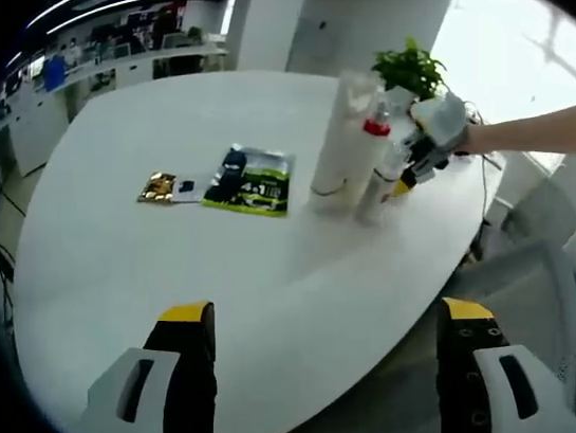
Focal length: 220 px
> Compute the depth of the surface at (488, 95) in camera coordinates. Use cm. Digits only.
121.5
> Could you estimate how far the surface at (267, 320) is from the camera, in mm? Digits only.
193
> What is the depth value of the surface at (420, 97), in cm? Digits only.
80.6
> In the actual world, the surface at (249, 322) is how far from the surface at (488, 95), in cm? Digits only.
247.1
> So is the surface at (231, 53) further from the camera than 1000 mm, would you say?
Yes
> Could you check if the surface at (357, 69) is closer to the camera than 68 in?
No
